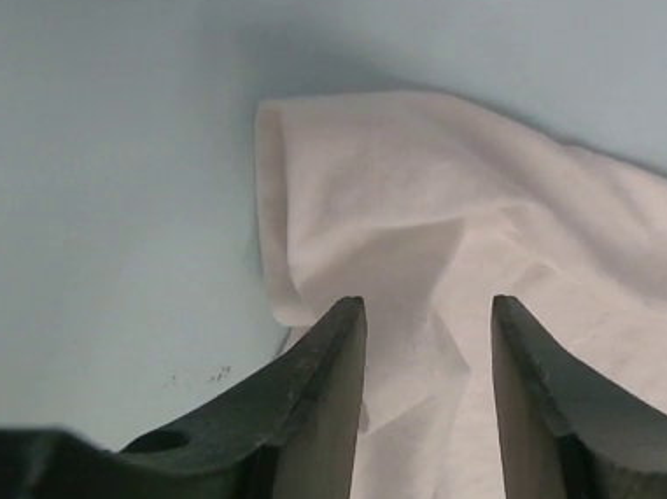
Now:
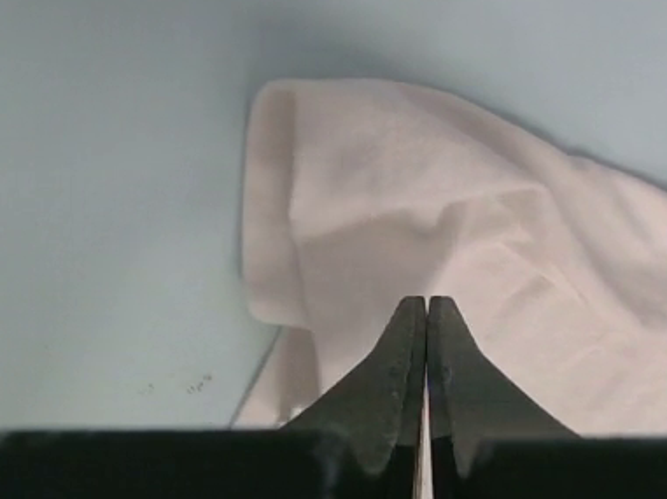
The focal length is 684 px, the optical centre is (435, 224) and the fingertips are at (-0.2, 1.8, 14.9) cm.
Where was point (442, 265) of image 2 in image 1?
[449, 258]
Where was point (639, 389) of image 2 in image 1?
[643, 371]
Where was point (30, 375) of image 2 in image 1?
[58, 371]
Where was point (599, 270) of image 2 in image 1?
[599, 256]
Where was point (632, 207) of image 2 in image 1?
[629, 192]
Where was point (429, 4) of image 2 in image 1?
[420, 12]
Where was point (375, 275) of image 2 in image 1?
[385, 273]
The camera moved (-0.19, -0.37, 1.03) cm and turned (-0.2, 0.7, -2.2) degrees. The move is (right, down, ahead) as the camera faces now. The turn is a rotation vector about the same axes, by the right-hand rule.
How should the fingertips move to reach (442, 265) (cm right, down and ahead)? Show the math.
In image 1: (449, 258)
Lens distortion: small
With the camera's turn undone = (449, 258) rotated by (0.2, -0.7, 2.2) degrees = (439, 256)
Shift in y = 256 - 265 = -9 px, too small to triangulate
Depth by eye ≈ 21.0 cm
Right of the camera = (x - centre x) × depth / focal length = (442 - 435) × 21.0 / 684 = 0.2 cm
Down from the camera = (y - centre y) × depth / focal length = (265 - 224) × 21.0 / 684 = 1.3 cm
From the fingertips = (right, down, depth) - fingertips = (0.2, 1.3, 21.0) - (-0.2, 1.8, 14.9) = (0.4, -0.5, 6.1) cm
Between the fingers? no
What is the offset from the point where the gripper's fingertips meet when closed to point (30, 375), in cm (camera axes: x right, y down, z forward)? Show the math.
In image 1: (58, 371)
Lens distortion: small
With the camera's turn undone = (58, 371) rotated by (0.2, -0.7, 2.2) degrees = (42, 355)
Shift in y = 355 - 375 = -20 px
Pixels from centre = 355 - 224 = 131 px
Depth = (focal length × move down - pixels from centre × move ahead) / shift = (684 × (-0.37) - 131 × 1.03) / (-20) = (-253.08 - 134.93) / (-20) = -388.01 / (-20) = 19.4 cm
Right of the camera ≈ -11.7 cm
Down from the camera ≈ 4.4 cm
From the fingertips = (right, down, depth) - fingertips = (-11.7, 4.4, 19.4) - (-0.2, 1.8, 14.9) = (-11.5, 2.6, 4.5) cm
Between the fingers? no
